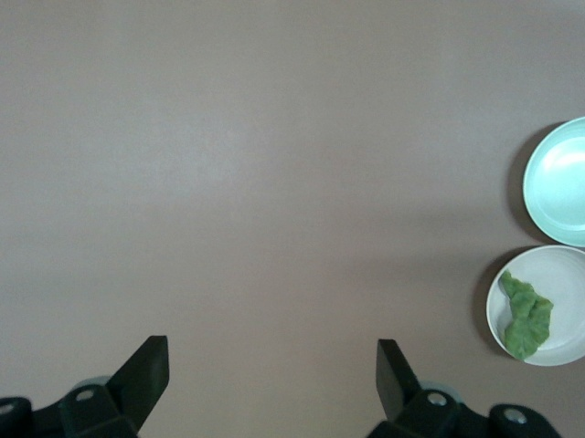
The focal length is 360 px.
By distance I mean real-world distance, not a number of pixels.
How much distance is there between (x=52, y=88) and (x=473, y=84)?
669mm

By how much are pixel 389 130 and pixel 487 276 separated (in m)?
0.29

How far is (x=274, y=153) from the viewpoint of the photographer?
1.862 feet

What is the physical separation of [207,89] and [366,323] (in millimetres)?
462

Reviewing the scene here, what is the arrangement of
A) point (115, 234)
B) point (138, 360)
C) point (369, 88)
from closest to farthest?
point (138, 360) < point (369, 88) < point (115, 234)

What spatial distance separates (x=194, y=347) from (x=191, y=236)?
0.20m

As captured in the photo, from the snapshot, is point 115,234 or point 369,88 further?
point 115,234

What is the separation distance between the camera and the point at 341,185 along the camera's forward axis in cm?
57.0

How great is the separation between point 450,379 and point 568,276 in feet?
0.83

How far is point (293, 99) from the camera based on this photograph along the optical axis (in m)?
0.56

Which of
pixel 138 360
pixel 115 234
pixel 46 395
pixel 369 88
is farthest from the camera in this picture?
pixel 46 395

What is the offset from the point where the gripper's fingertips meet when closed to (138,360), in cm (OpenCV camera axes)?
(-4.8, -1.1, -3.3)

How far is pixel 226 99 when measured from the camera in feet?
1.84

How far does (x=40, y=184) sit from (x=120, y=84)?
0.710 feet

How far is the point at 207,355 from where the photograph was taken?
0.61m

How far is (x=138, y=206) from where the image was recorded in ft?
1.92

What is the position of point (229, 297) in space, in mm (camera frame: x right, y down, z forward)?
(-111, 127, 600)

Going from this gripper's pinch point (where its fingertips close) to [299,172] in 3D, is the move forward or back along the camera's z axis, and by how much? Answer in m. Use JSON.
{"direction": "forward", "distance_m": 0.405}

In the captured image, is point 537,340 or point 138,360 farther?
point 537,340

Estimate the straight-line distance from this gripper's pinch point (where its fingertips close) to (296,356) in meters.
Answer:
0.47

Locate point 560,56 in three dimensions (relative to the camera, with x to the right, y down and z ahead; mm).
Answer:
(403, -254, 534)

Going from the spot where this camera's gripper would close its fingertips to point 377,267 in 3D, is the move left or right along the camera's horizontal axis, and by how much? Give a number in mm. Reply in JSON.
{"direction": "right", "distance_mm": 145}

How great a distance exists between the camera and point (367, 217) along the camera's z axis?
57.4 cm

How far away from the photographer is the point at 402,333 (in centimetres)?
59.7

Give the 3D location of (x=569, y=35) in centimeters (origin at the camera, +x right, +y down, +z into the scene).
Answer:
(41.2, -28.3, 53.0)

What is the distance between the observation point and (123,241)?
594 mm
